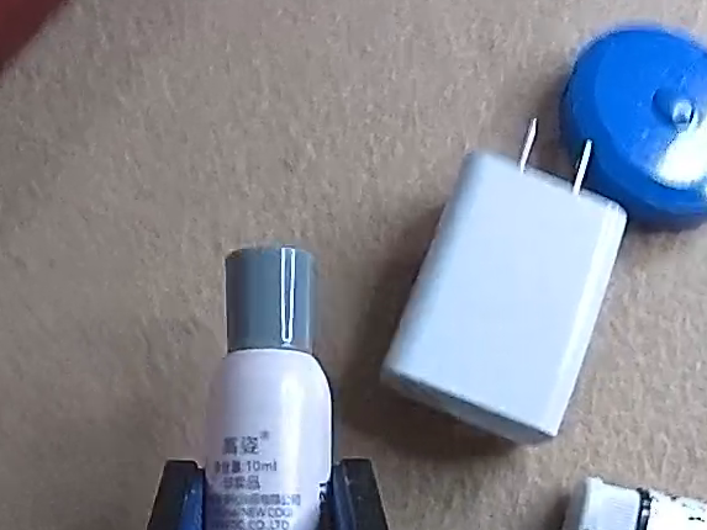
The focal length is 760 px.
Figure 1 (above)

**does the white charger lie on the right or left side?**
Right.

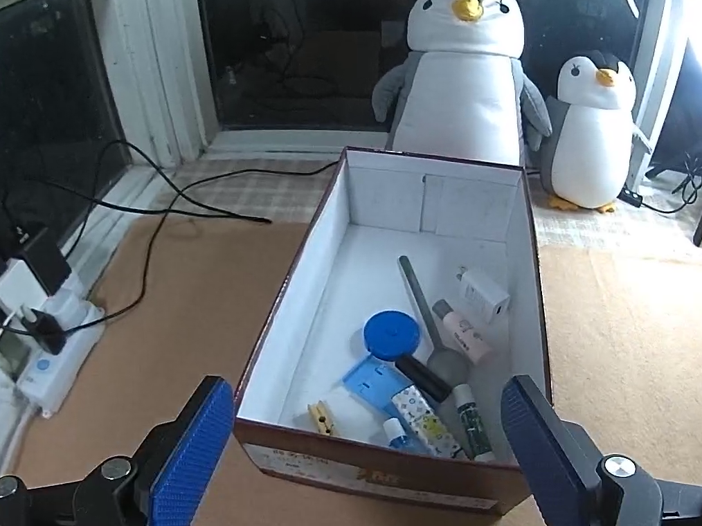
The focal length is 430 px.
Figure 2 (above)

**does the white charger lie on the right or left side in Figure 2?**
Right.

